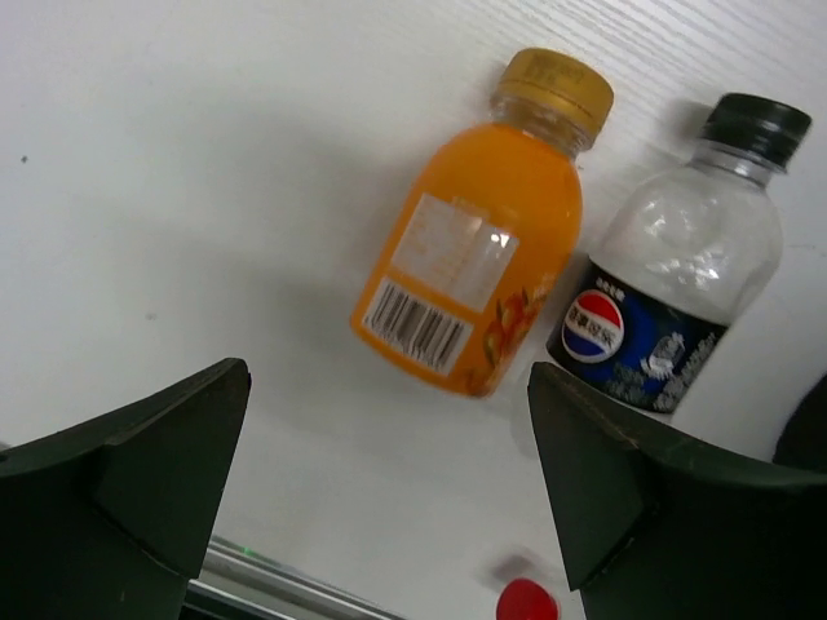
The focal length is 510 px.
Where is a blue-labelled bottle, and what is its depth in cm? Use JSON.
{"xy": [688, 252], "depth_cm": 17.1}
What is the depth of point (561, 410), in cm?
11.9
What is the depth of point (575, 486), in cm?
10.9
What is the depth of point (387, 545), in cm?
31.0
